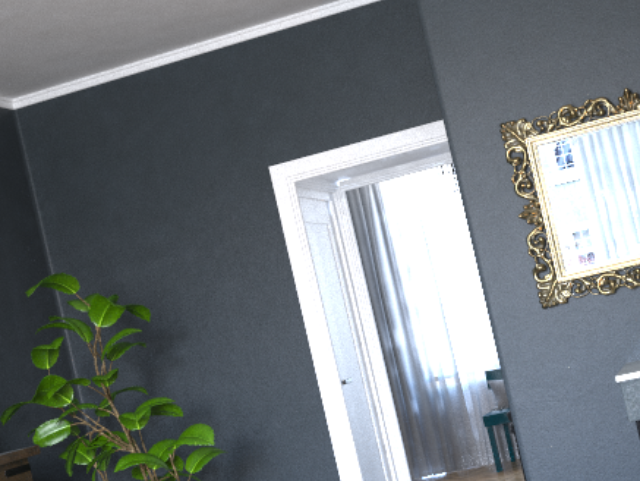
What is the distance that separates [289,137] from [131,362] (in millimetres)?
1490

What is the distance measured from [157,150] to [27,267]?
3.03ft

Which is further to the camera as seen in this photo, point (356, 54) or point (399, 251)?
point (399, 251)

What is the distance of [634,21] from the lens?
16.9 ft

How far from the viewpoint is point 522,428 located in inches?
207

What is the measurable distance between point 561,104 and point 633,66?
317mm

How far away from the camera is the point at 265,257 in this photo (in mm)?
6806

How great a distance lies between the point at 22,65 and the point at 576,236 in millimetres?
2982

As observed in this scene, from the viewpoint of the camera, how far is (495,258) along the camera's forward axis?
5.31 m

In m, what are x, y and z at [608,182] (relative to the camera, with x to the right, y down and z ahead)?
(1.15, -0.23, 5.16)

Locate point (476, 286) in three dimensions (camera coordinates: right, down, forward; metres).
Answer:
(1.34, 0.40, 11.07)

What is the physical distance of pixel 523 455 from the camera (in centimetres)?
526

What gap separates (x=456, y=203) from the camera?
1114 cm

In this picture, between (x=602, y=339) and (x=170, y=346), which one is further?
(x=170, y=346)

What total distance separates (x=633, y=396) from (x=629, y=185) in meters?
0.98

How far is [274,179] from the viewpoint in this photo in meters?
6.76

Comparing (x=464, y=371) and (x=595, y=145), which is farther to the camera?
(x=464, y=371)

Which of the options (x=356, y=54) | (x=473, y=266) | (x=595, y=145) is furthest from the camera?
(x=473, y=266)

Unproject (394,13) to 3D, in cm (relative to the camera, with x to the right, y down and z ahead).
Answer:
(38, -114, 662)

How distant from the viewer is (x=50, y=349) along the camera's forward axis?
235 inches

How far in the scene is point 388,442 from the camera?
24.6 feet

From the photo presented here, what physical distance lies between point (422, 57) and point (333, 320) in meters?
1.53

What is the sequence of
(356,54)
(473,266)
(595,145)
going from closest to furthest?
(595,145)
(356,54)
(473,266)
